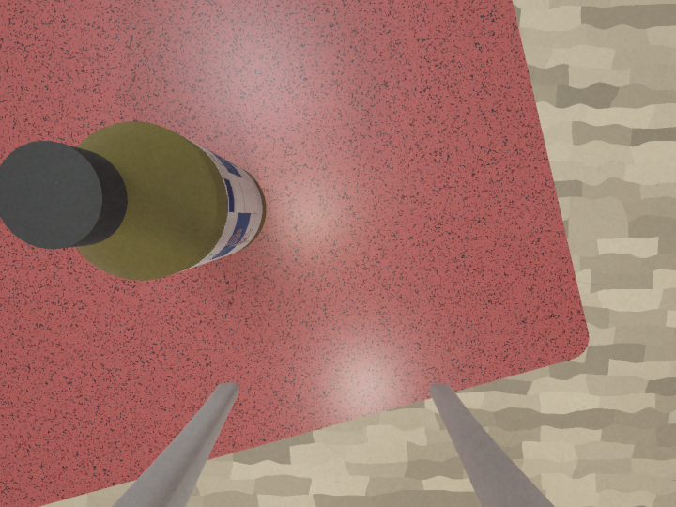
Question: How far back from the lens is the bottle at pixel (140, 201)?
Answer: about 12.7 centimeters

Question: what's the real distance pixel (245, 93) to the bottle at pixel (140, 201)
Answer: about 15.9 centimeters

Question: Range to pixel (29, 65)?
Answer: about 25.6 centimeters

Question: Pixel (458, 147): less than 60 centimeters from camera? True or false?
Answer: true

Question: How far from the camera would you say pixel (345, 372) is?
Answer: about 27.7 centimeters

Question: Measure pixel (345, 372) to pixel (458, 147), straight line.
Answer: about 17.7 centimeters

Question: Is it more than 34 centimeters from the camera to pixel (245, 93)? True or false?
Answer: false

Question: Pixel (29, 65) to pixel (368, 126), how far?
Answer: about 23.0 centimeters

